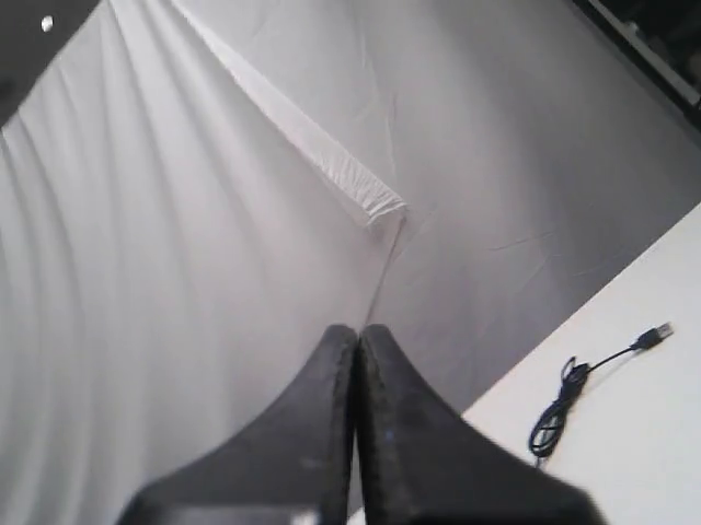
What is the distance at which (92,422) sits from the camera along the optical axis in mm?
1090

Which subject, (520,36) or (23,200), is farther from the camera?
(23,200)

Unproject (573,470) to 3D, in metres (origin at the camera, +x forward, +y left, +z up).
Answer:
(0.437, -0.179, -0.185)

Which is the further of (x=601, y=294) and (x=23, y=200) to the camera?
(x=23, y=200)

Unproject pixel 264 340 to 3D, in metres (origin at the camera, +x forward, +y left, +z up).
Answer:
(1.054, 0.167, -0.196)

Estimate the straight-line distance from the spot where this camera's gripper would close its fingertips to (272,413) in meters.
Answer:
0.045

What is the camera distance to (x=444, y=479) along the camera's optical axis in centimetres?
5.9

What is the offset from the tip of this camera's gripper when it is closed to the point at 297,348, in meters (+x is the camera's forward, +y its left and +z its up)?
(0.933, 0.104, -0.177)

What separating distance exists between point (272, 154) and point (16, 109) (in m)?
0.489

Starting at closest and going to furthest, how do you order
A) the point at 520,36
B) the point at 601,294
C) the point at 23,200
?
the point at 601,294 < the point at 520,36 < the point at 23,200

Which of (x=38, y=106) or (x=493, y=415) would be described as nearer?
(x=493, y=415)

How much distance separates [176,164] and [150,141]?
0.063m

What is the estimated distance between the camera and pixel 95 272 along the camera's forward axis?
3.437 ft

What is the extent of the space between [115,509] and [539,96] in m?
1.167

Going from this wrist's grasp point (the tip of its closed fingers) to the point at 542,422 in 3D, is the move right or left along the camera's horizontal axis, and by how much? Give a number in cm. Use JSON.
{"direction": "right", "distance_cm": 17.4}

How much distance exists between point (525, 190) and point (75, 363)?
0.927 meters

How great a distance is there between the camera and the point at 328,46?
0.982m

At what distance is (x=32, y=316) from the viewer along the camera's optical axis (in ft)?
3.500

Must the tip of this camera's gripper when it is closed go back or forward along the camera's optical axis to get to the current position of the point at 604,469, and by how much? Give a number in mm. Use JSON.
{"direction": "forward", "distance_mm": 291}

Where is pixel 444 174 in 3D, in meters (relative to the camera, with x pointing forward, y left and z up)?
(0.995, -0.174, 0.122)

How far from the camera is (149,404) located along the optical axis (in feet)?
3.544

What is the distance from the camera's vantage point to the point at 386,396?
0.276ft

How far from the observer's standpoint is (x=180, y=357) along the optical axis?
41.91 inches

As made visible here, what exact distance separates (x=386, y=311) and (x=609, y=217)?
436 millimetres

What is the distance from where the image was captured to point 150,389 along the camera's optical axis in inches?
42.36

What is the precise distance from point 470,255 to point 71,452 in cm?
88.8

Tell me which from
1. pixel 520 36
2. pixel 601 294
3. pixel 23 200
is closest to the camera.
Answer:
pixel 601 294
